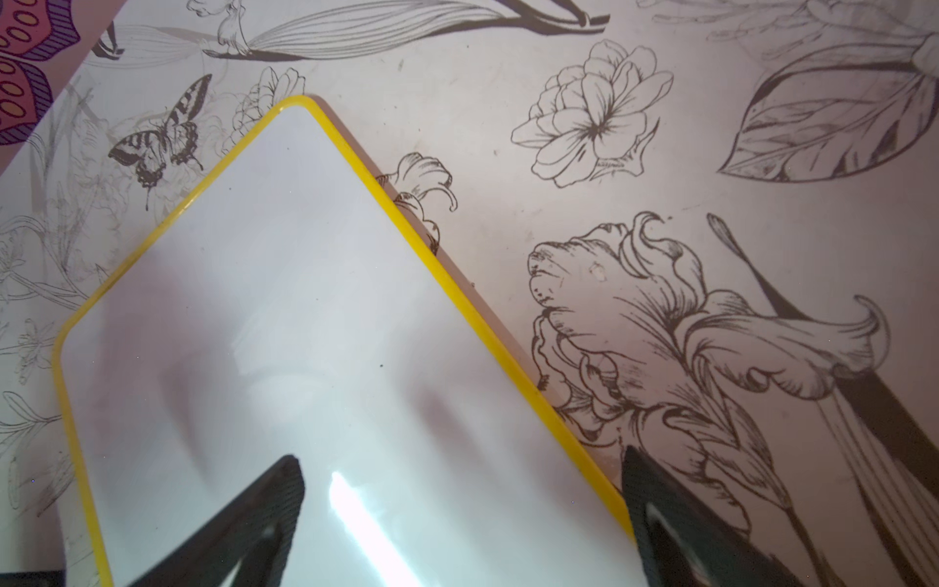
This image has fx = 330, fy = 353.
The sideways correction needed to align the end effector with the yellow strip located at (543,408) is 3 centimetres to the right.
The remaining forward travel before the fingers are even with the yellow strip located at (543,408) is 3 centimetres.
